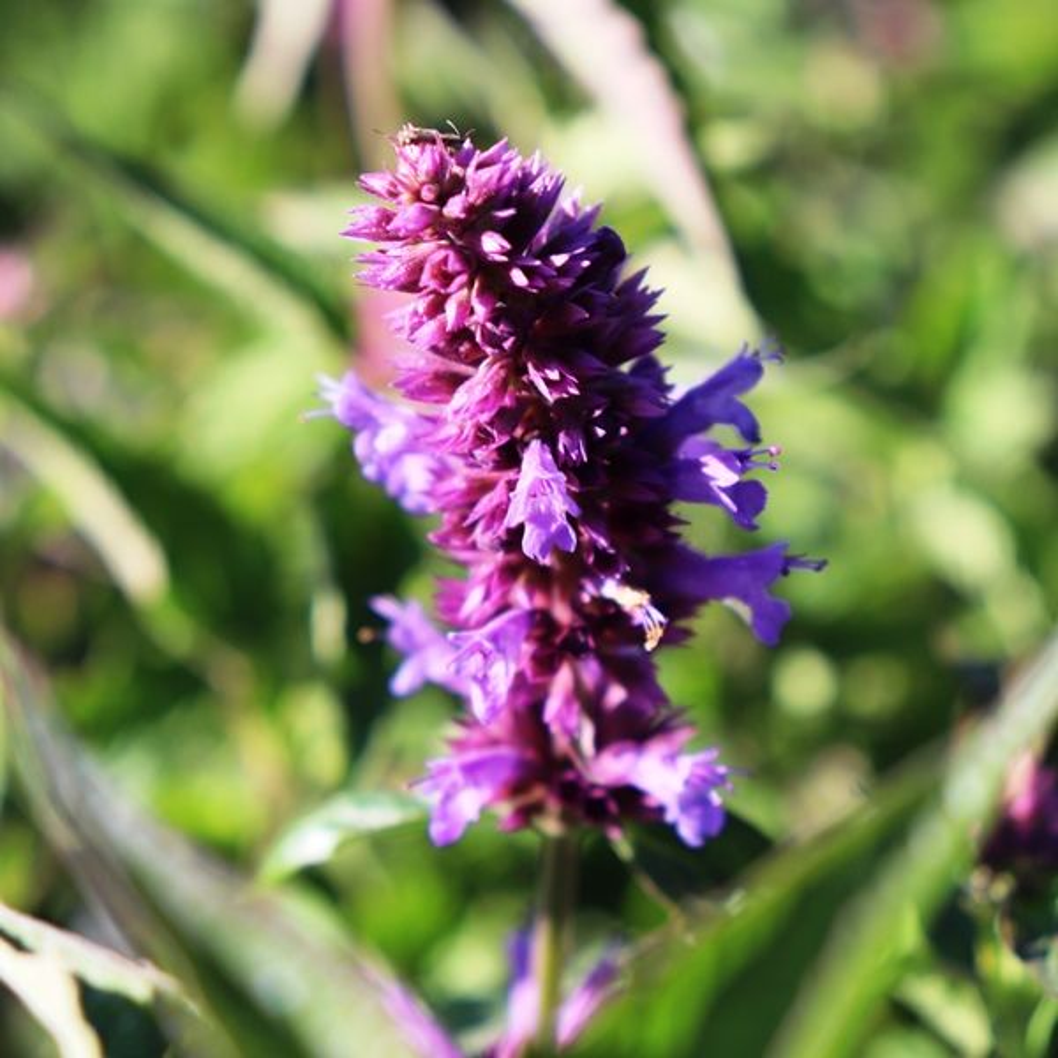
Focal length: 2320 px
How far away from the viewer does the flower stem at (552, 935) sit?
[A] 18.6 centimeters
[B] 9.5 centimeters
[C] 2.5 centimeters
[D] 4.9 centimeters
A

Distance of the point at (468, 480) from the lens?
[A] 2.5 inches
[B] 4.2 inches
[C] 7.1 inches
C

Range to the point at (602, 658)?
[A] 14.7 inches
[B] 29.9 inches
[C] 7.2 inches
C

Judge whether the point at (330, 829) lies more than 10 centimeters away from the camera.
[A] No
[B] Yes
B

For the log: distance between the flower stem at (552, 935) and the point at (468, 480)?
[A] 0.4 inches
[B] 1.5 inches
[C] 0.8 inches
B

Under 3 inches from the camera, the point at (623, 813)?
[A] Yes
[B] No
B

